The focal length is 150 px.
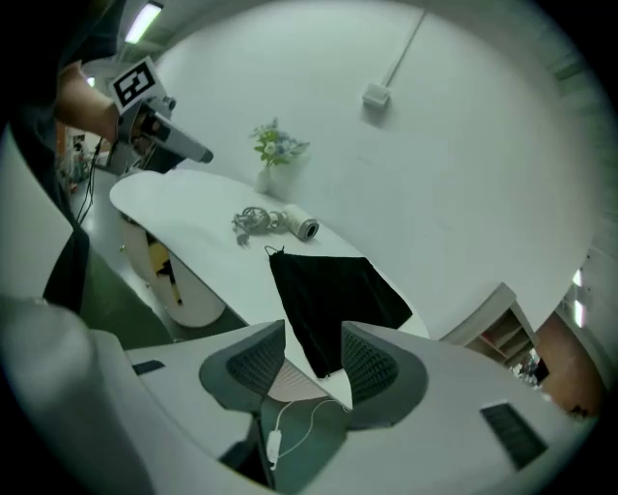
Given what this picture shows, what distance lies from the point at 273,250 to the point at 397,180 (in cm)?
53.8

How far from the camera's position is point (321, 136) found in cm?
54.1

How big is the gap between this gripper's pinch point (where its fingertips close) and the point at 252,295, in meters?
0.158

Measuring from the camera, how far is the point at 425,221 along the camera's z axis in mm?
517

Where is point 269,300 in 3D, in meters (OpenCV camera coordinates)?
(-0.072, 0.089, 0.239)

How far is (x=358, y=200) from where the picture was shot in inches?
23.10

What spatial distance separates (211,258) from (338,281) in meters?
0.280

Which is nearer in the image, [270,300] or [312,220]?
[270,300]

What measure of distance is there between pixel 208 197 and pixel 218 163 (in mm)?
528

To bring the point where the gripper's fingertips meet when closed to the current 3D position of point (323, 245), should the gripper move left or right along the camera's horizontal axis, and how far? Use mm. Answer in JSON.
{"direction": "right", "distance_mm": 48}

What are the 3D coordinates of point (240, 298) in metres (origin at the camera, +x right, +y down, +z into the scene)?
(-0.115, 0.081, 0.217)

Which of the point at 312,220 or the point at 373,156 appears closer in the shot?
the point at 312,220

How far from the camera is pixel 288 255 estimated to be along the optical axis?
0.340 meters

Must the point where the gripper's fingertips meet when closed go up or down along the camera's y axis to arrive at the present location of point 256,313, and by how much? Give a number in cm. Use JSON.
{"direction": "down", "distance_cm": 4.8}

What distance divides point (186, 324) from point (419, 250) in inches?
54.27

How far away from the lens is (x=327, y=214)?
0.652 meters

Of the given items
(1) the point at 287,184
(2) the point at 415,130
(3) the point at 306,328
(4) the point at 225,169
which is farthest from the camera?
(4) the point at 225,169

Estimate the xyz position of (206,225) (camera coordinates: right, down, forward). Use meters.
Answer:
(-0.259, -0.055, 0.312)

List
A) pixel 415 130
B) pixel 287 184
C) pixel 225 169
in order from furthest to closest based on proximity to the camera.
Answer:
1. pixel 225 169
2. pixel 287 184
3. pixel 415 130

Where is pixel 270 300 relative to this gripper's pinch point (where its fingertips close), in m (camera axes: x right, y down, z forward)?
(-0.064, 0.037, 0.134)

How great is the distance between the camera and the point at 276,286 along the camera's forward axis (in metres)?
0.269

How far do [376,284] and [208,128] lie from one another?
1.288 m

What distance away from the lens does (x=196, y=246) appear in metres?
0.252

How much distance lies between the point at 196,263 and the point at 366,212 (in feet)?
1.975

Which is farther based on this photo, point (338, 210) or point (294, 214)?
point (338, 210)

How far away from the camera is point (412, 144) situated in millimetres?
434

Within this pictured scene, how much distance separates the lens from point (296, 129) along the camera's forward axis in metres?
0.558
